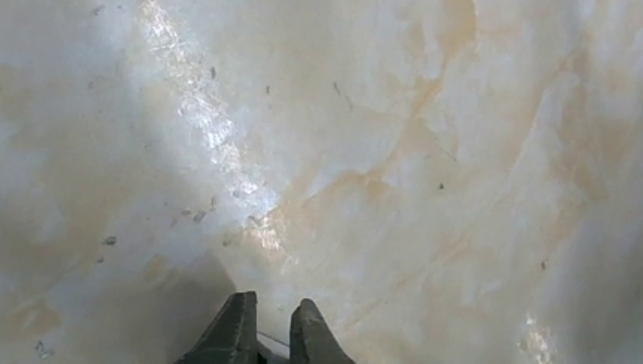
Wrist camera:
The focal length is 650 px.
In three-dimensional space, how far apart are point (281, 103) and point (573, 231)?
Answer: 124 mm
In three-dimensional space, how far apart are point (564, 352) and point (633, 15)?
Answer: 118 mm
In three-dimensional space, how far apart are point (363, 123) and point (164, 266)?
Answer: 64 mm
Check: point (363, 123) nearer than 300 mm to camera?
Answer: Yes
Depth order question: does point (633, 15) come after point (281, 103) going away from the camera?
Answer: Yes
